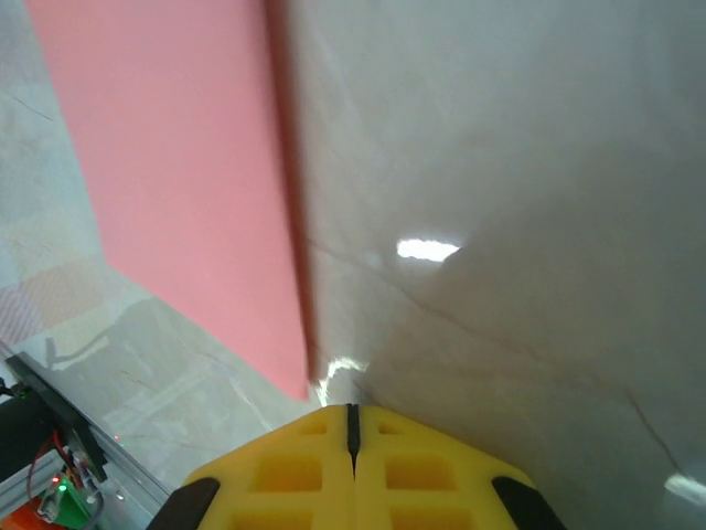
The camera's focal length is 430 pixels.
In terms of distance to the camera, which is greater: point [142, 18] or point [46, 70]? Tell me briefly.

Farther: point [46, 70]

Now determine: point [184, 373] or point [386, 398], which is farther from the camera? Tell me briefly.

Farther: point [184, 373]

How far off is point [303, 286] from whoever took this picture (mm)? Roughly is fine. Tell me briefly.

Its depth is about 88 mm.

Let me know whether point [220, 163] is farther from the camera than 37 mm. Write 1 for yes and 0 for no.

1

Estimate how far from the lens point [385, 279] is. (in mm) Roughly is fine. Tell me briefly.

Around 73 mm.

